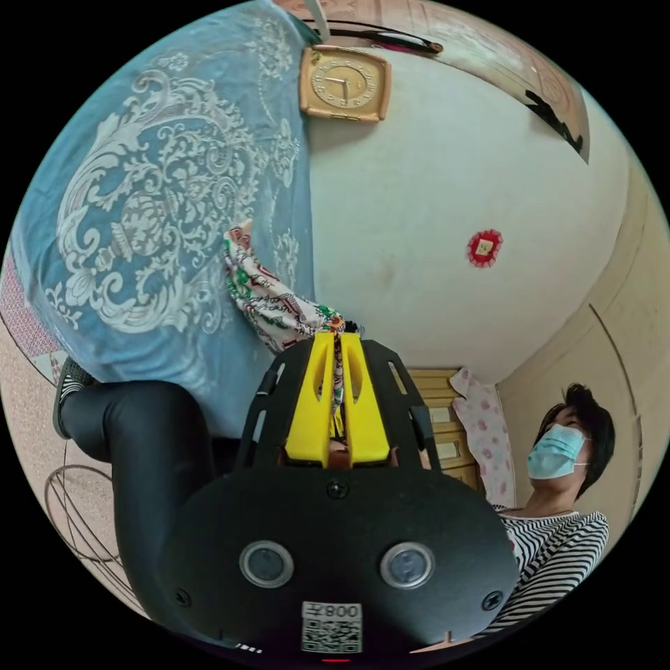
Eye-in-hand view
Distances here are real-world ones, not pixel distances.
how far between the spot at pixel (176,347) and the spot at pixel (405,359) 2126 millimeters.
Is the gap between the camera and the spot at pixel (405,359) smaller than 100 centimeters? No.
